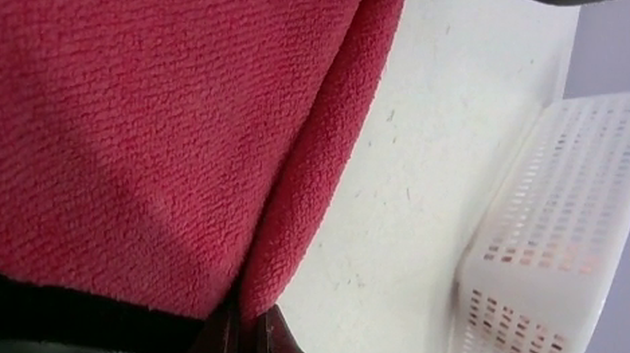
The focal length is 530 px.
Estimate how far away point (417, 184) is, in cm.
28.7
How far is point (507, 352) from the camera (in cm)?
44.6
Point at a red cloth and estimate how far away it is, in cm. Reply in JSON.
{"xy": [168, 82], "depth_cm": 10.7}
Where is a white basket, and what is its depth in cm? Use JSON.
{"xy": [535, 271], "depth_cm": 39.9}
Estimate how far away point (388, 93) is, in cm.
21.8
